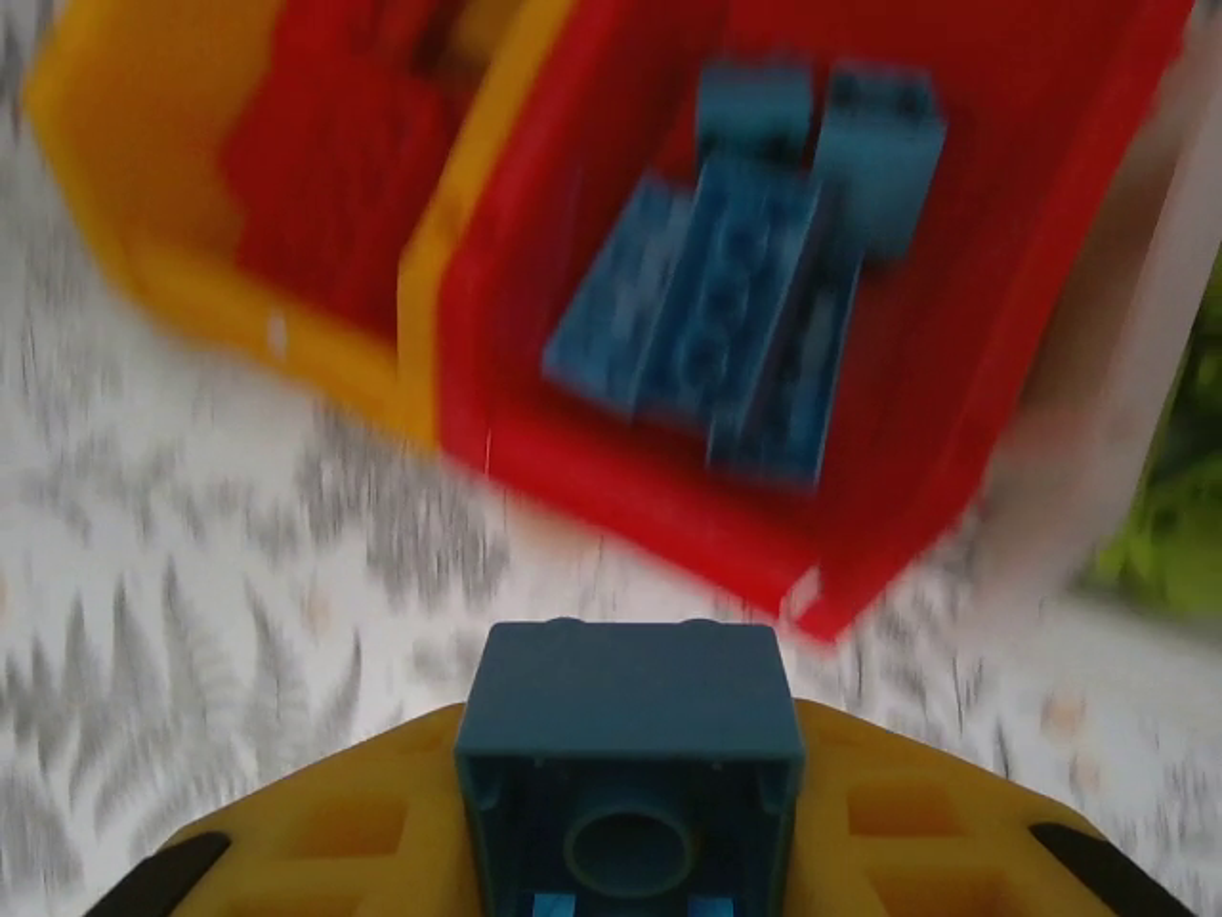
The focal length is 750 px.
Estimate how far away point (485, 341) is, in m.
0.176
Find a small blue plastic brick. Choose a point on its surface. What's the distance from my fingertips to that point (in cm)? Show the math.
Where the fingertips would meet: at (626, 742), depth ≈ 9.3 cm
Small blue plastic brick: at (884, 128), depth ≈ 19.0 cm
Ahead = object depth - fingertip depth = 19.0 - 9.3 = 9.7 cm
Right of the fingertips ≈ 6.8 cm
Down from the fingertips ≈ -12.0 cm
Straight-line distance = √(ahead² + right² + down²) = √(9.7² + 6.8² + (-12.0)²) = 16.9 cm
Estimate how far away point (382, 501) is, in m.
0.246
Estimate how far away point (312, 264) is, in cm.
20.5
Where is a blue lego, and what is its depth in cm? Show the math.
Location: (631, 755)
Edge pixels: (457, 767), (802, 767)
Span in the image = 802 - 457 = 345 px
Real span ≈ 3.1 cm
Distance from the camera = focal length · real span / span in the image = 750 · 3.1 / 345 = 6.7 cm
